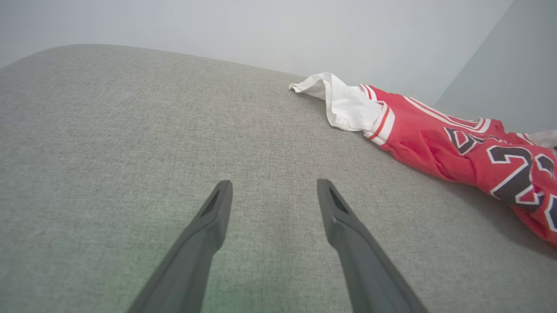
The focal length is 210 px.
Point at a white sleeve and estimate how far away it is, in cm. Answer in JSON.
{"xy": [353, 111], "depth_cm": 24.1}
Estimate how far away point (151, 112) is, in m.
0.208
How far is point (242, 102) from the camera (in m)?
0.247
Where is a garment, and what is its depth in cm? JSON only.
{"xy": [464, 151], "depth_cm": 20.1}
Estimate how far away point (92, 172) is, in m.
0.153
